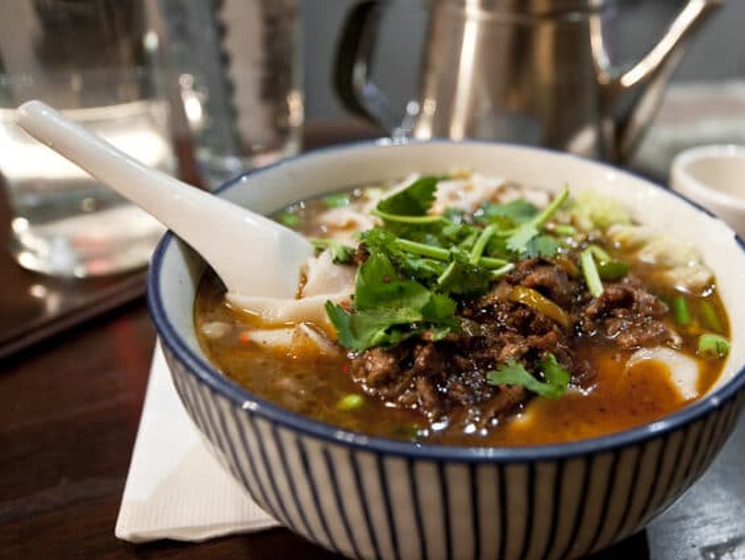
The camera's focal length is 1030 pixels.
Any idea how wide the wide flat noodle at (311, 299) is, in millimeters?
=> 25
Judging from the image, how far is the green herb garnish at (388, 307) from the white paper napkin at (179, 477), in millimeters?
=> 86
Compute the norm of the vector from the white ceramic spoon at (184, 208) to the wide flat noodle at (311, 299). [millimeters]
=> 49
